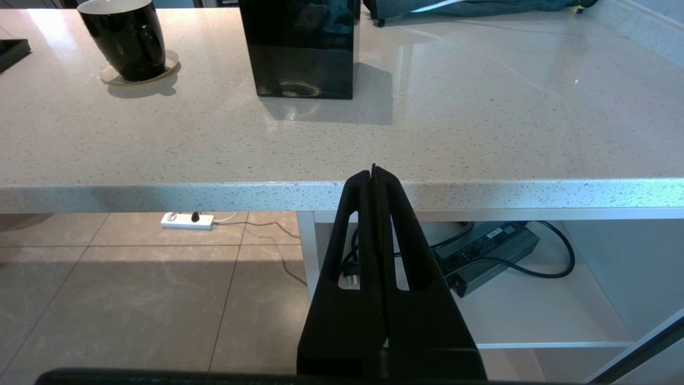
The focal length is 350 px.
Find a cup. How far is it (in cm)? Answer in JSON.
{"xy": [129, 37], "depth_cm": 45.8}
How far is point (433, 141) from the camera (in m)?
0.370
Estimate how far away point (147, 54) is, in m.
0.480
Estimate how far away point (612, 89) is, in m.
0.445
